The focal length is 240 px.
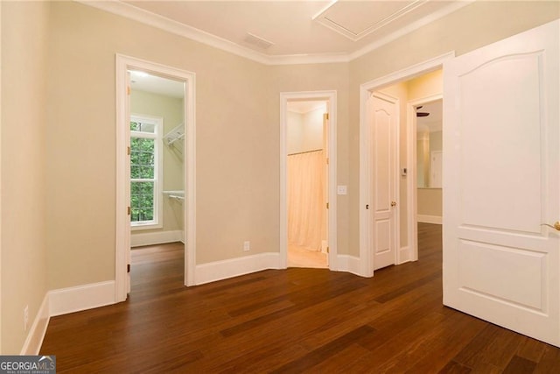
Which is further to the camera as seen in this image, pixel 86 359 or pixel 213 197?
pixel 213 197

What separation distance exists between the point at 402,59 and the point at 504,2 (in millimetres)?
903

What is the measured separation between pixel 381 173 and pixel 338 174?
657 mm

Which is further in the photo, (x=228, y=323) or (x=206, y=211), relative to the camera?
(x=206, y=211)

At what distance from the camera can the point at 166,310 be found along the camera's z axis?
2.38 meters

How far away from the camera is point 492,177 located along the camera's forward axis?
2.10 m

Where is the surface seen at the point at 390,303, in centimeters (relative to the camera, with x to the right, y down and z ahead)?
(114, 120, 252)

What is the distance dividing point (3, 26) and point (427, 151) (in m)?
9.99

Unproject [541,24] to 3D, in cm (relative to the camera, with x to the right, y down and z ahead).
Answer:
(203, -126, 191)

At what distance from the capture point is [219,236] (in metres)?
3.17

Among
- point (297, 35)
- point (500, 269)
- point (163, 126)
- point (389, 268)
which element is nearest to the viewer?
point (500, 269)

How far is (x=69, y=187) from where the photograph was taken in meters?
2.32

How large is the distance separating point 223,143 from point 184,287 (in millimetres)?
1843

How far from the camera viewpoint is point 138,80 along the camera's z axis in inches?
176

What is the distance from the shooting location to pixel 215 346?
72.1 inches

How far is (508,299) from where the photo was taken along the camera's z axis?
2031mm

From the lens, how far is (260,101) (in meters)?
3.50

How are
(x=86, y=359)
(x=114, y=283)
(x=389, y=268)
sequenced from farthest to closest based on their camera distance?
(x=389, y=268)
(x=114, y=283)
(x=86, y=359)

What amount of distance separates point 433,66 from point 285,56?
1875mm

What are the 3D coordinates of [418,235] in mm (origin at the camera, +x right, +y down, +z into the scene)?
(3427, 1189, 6047)

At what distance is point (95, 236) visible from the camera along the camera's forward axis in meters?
2.43

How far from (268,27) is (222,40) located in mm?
673

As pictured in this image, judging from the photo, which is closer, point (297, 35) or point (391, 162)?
point (297, 35)
